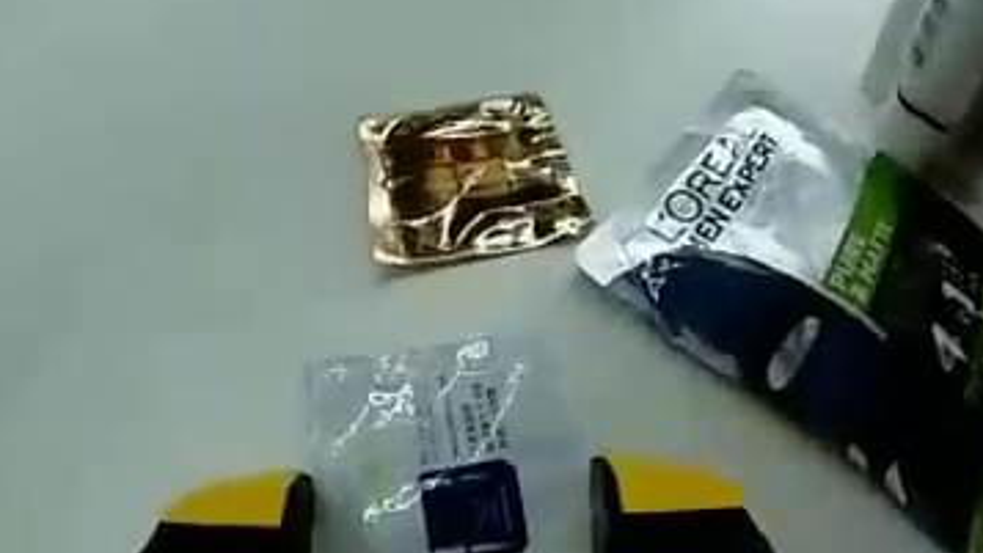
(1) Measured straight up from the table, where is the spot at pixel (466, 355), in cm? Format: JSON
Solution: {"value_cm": 0.0}
